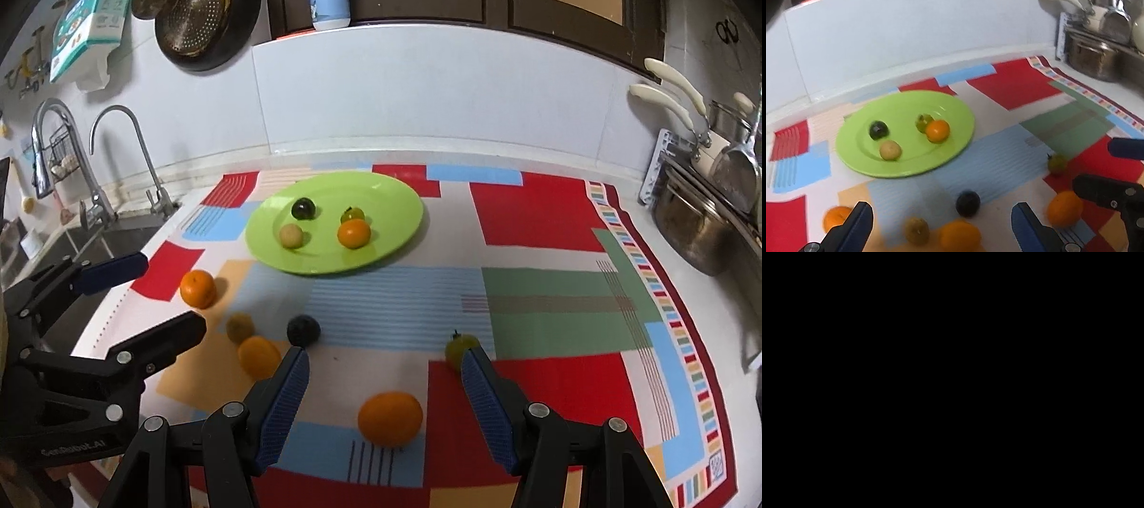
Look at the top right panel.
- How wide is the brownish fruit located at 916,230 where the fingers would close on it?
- approximately 2.5 cm
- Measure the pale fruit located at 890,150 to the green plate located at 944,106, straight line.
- approximately 13.9 cm
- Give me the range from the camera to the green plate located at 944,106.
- approximately 36.9 cm
